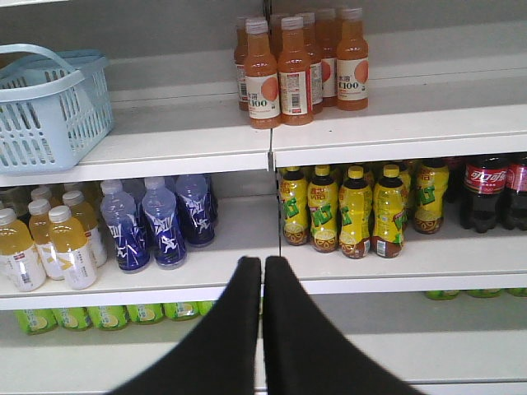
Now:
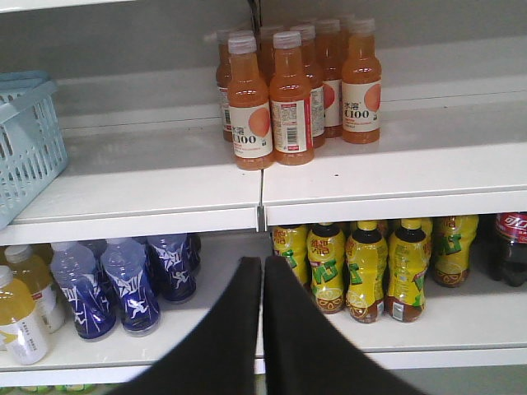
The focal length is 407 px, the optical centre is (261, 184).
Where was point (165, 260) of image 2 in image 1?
[191, 208]
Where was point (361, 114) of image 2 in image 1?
[352, 85]
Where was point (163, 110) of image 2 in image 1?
[188, 87]
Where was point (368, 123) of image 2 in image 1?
[357, 93]
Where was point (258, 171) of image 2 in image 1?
[268, 130]
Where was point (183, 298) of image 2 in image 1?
[204, 242]
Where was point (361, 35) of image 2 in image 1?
[351, 21]
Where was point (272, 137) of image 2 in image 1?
[280, 103]
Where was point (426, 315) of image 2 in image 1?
[404, 253]
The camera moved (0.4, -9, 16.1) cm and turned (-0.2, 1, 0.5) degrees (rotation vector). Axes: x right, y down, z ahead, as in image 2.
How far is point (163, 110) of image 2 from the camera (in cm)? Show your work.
Match in image 1: (188, 87)
Lens distortion: small
With the camera's turn undone = (188, 87) rotated by (0.2, -1, -0.5) degrees = (180, 86)
Shift in y = 86 - 110 = -24 px
Pixels from centre = 86 - 184 = -98 px
Depth = (focal length * move down - pixels from centre * move ahead) / shift = (407 * (-9) - (-98) * 16.1) / (-24) = (-3663 - (-1577.8)) / (-24) = -2085.2 / (-24) = 86.9 cm
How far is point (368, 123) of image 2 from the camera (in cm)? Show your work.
Match in image 1: (357, 93)
Lens distortion: small
With the camera's turn undone = (357, 93) rotated by (0.2, -1, -0.5) degrees = (349, 91)
Shift in y = 91 - 123 = -32 px
Pixels from centre = 91 - 184 = -93 px
Depth = (focal length * move down - pixels from centre * move ahead) / shift = (407 * (-9) - (-93) * 16.1) / (-32) = (-3663 - (-1497.3)) / (-32) = -2165.7 / (-32) = 67.7 cm
